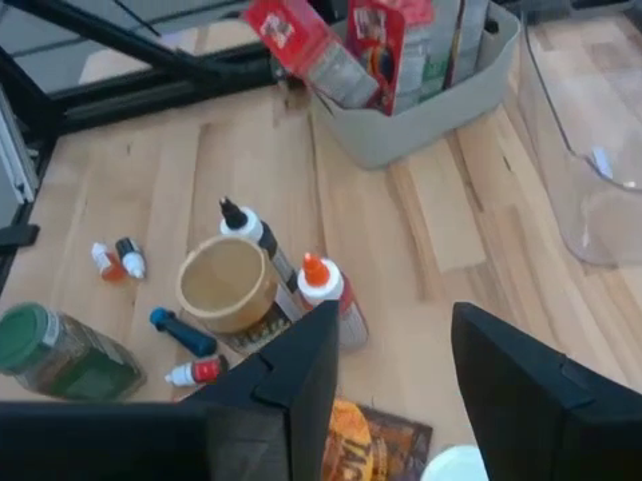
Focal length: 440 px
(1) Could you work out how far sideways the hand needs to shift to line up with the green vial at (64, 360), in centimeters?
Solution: left 20.8 centimeters
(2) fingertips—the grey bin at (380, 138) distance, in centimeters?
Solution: about 33.9 centimeters
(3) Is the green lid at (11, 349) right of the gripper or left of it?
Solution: left
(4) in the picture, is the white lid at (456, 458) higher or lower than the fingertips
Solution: lower
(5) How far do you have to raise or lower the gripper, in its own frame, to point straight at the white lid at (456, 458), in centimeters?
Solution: down 10.5 centimeters
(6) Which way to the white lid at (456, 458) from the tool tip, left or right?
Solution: right
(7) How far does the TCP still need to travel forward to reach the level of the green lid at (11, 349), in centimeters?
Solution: about 13.0 centimeters
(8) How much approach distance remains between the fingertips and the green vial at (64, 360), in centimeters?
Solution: about 14.4 centimeters
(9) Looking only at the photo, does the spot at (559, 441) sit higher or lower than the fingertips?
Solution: lower
